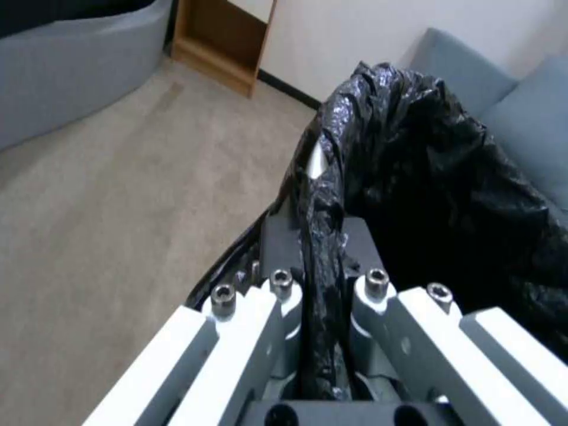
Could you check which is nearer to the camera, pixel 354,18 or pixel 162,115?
pixel 162,115
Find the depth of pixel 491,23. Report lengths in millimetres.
1588 millimetres
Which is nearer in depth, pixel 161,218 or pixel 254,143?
pixel 161,218
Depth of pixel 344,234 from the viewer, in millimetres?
105 millimetres
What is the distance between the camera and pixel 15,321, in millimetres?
417 millimetres
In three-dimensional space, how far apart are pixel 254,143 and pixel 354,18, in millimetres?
895 millimetres
